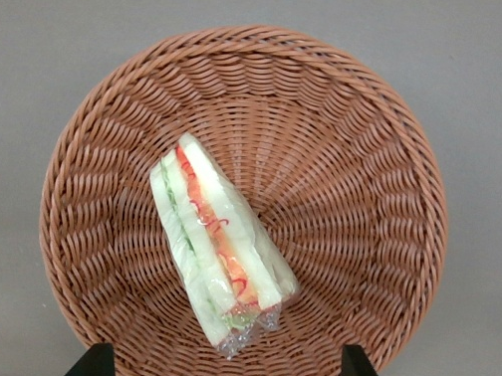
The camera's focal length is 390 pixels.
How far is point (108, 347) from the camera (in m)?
0.14
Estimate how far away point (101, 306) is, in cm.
30.6
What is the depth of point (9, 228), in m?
0.33
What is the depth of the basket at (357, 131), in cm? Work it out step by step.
Physical size ≈ 28.9 cm
Edge pixels: (76, 333), (410, 111)
Size in pixels = √((410 − 76)² + (333 − 111)²) = 401 px
Distance = focal length × physical size / size in pixels = 390 × 28.9 / 401 = 28.1 cm
